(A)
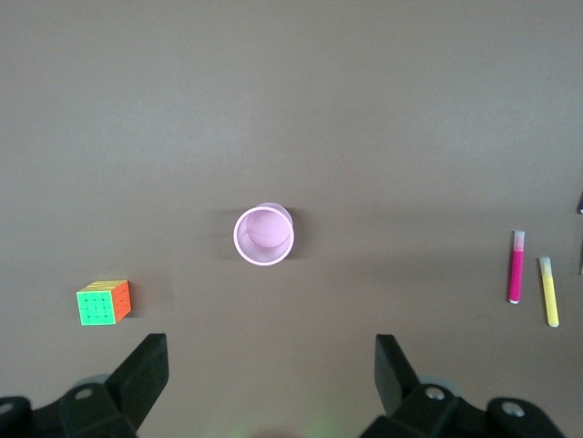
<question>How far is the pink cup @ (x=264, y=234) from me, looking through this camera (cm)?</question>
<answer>roughly 62.1 cm</answer>
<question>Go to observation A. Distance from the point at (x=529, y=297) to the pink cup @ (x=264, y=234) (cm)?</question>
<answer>roughly 49.5 cm</answer>
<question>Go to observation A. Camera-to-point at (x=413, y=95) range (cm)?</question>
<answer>roughly 58.9 cm</answer>
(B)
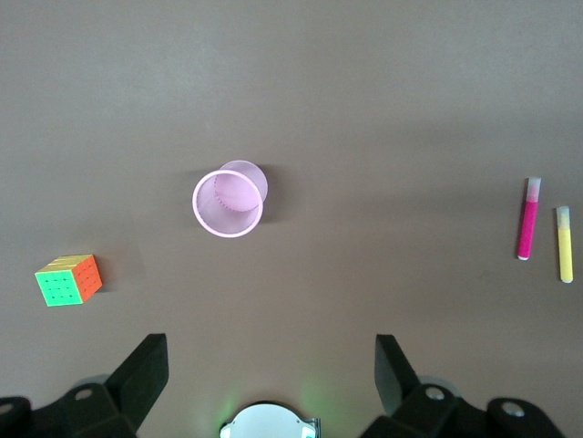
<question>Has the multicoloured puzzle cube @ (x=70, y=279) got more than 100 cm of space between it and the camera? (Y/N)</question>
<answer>N</answer>
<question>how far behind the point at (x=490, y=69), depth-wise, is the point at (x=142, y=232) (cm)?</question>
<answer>roughly 9.2 cm</answer>
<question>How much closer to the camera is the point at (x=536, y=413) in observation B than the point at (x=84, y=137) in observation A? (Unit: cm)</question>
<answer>50.9 cm</answer>
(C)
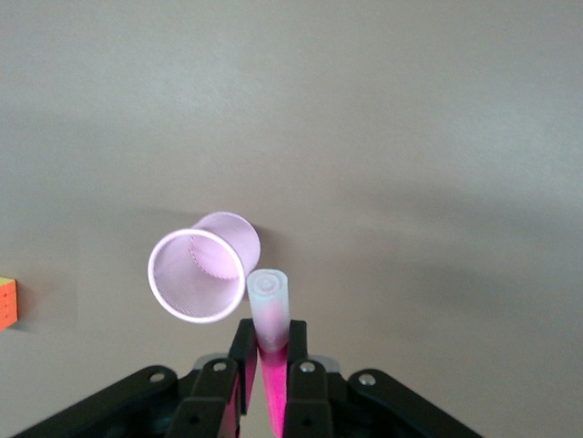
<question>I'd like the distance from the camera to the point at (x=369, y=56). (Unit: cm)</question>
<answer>roughly 35.2 cm</answer>
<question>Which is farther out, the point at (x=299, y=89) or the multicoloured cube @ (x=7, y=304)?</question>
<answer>the multicoloured cube @ (x=7, y=304)</answer>
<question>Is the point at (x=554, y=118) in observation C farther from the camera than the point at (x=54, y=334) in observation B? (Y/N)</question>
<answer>N</answer>
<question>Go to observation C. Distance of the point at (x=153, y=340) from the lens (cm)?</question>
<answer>roughly 44.7 cm</answer>
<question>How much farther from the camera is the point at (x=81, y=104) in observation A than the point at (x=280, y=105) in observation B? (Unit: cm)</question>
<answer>9.5 cm</answer>
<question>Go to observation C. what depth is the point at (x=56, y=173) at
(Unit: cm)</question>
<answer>roughly 40.7 cm</answer>
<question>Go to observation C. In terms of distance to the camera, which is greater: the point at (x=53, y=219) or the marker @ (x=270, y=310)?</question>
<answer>the point at (x=53, y=219)</answer>
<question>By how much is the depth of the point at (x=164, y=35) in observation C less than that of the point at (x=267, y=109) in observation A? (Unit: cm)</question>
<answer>23.1 cm</answer>
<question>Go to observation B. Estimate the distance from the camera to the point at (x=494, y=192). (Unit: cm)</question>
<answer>roughly 53.5 cm</answer>
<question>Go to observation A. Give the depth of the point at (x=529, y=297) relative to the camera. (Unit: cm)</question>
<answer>roughly 64.0 cm</answer>
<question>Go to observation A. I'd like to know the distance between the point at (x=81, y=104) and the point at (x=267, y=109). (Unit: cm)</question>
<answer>roughly 31.8 cm</answer>
